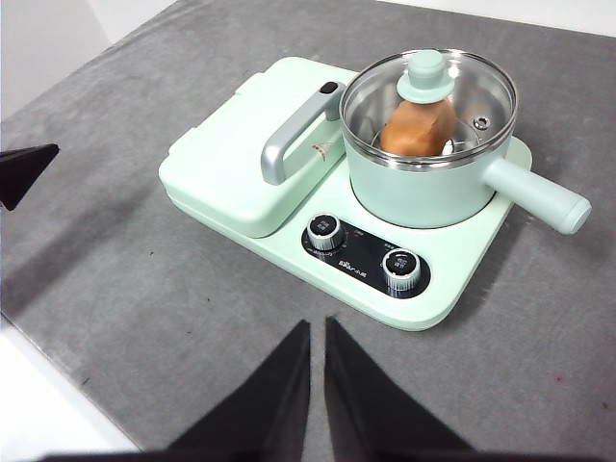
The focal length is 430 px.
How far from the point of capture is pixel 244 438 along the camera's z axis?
69 millimetres

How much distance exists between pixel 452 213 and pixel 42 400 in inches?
17.52

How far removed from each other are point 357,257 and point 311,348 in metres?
0.101

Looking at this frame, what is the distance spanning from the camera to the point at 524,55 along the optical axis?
0.648 meters

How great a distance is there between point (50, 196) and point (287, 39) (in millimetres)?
472

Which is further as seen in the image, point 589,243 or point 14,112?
point 14,112

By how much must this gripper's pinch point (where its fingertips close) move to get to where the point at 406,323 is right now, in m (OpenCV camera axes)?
(0.077, 0.052, 0.251)

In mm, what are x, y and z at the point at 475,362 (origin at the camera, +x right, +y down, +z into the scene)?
(144, 120, 393)

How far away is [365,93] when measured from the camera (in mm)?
423

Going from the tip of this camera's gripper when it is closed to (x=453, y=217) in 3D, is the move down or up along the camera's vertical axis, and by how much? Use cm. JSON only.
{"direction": "up", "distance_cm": 4.1}

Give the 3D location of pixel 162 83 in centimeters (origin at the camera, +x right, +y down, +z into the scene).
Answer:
(-27.0, -25.8, 76.6)

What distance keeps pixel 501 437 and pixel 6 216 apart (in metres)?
0.675

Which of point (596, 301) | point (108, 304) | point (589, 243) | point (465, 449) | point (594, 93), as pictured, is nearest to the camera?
point (465, 449)

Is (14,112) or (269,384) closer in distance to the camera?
(269,384)

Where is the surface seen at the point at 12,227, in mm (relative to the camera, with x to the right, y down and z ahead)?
(-419, -3, 601)

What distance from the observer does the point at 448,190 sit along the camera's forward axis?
377mm

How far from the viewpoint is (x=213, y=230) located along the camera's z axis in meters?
0.540

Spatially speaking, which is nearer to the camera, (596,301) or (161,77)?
(596,301)

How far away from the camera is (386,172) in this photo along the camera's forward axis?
0.378 meters

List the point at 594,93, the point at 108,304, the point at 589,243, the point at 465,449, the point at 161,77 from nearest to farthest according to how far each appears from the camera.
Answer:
1. the point at 465,449
2. the point at 589,243
3. the point at 108,304
4. the point at 594,93
5. the point at 161,77

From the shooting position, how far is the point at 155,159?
643mm

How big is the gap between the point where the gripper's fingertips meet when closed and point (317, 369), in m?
0.306

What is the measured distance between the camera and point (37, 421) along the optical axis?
42.5 centimetres

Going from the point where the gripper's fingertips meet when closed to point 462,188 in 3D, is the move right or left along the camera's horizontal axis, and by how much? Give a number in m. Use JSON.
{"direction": "right", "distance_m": 0.127}

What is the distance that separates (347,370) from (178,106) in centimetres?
70.6

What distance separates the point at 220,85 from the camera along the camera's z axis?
73.5 cm

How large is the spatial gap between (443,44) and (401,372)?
54.0 cm
